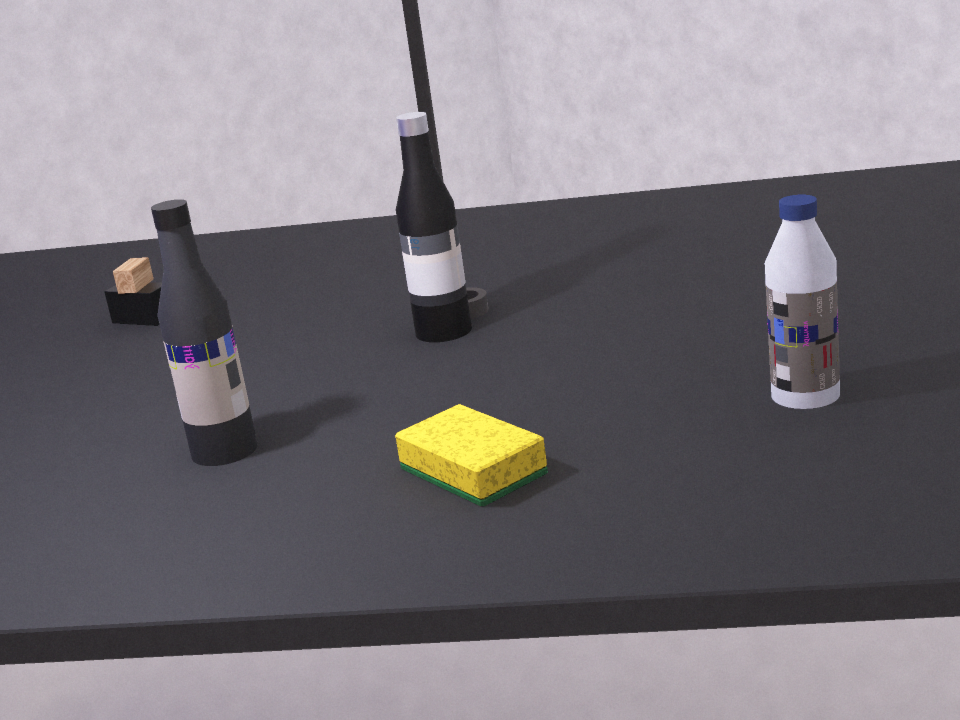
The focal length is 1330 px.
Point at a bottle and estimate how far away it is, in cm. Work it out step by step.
Location: (200, 346)
Opposite edges: (167, 201), (228, 463)
Span in pixels = √((228 - 167)² + (463 - 201)²) = 269 px
Physical span ≈ 23.6 cm
Distance = focal length · physical span / span in pixels = 1330 · 23.6 / 269 = 116.7 cm
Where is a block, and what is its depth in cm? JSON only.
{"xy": [135, 305], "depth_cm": 154.4}
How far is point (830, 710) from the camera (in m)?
2.131
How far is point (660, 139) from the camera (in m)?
3.855
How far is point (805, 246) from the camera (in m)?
1.083
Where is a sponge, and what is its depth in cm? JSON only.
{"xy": [472, 454], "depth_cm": 105.7}
